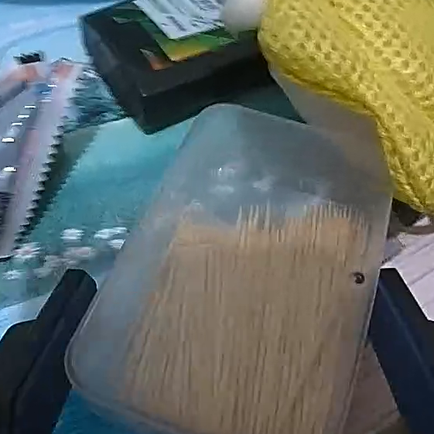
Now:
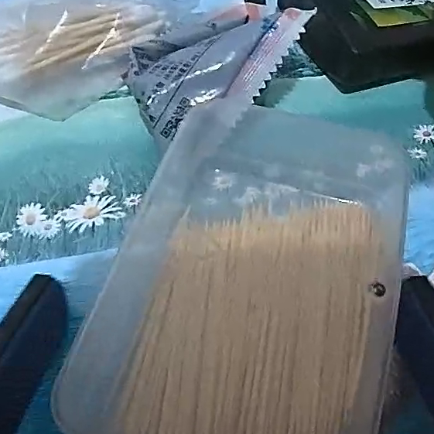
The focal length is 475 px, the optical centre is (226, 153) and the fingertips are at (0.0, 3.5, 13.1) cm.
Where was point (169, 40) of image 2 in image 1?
out of view
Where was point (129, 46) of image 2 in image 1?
out of view
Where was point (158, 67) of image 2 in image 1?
out of view
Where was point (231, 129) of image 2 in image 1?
[29, 198]
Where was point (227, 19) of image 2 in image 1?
[8, 87]
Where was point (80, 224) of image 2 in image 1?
out of view
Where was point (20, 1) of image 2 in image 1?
out of view
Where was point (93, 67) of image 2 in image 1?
out of view
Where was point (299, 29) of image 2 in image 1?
[72, 86]
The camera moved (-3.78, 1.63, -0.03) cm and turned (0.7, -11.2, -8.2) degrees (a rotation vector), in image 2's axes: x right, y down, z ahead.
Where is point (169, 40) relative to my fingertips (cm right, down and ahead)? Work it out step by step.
In image 1: out of view, so can't triangulate
Estimated depth ≈ 15.0 cm
Right of the camera = (x − centre x) × depth ÷ focal length = (169 − 226) × 15.0 ÷ 475 = -1.8 cm
Down from the camera = (y − centre y) × depth ÷ focal length = (40 − 153) × 15.0 ÷ 475 = -3.6 cm
Offset = (right, down, depth) − fingertips = (-1.8, -3.6, 15.0) − (0.0, 3.5, 13.1) = (-1.8, -7.1, 1.9) cm
Between the fingers? no
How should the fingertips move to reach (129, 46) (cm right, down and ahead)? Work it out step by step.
In image 1: out of view, so can't triangulate
Estimated depth ≈ 16.6 cm
Right of the camera ≈ -3.5 cm
Down from the camera ≈ -3.9 cm
Offset = (right, down, depth) − fingertips = (-3.5, -3.9, 16.6) − (0.0, 3.5, 13.1) = (-3.5, -7.4, 3.5) cm
Between the fingers? no
